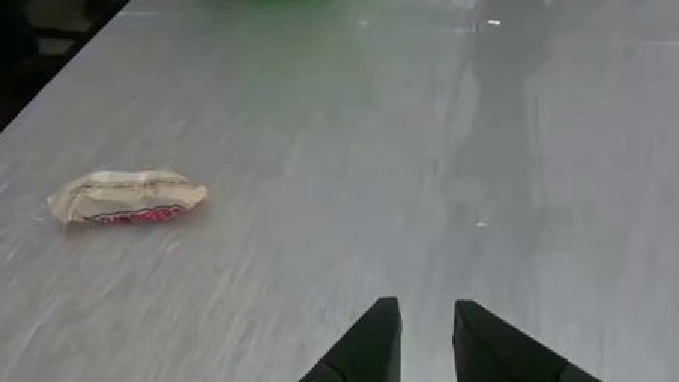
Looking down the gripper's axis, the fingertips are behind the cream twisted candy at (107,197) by fifteen centimetres.
